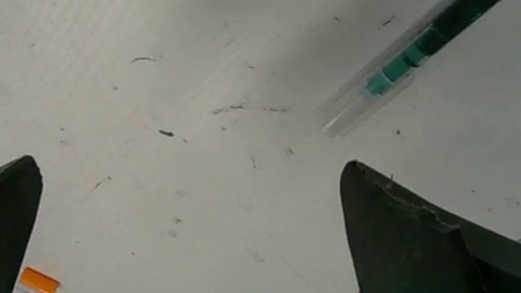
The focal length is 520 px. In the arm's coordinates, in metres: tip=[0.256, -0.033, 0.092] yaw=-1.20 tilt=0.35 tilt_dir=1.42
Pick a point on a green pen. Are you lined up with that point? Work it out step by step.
Green pen: pixel (476, 8)
Spot straight below the gripper: (259, 27)
Gap right in the image ≈ 0.074 m
Gap up in the image ≈ 0.026 m
Image right, in the arm's axes = (cos(yaw), sin(yaw)) = (cos(-1.20), sin(-1.20)) = (0.362, -0.932)
Image up, in the arm's axes = (-sin(yaw), cos(yaw)) = (0.932, 0.362)
Move = gap right · image right + gap up · image up = 0.074 · (0.362, -0.932) + 0.026 · (0.932, 0.362) = (0.051, -0.060) m
New position = tip + move = (0.256, -0.033) + (0.051, -0.060) = (0.307, -0.093) m
Length of the move = √(0.051² + (-0.060)²) = 0.079 m
Lined up (within 0.02 m)? 0.079 ≥ 0.02, so no
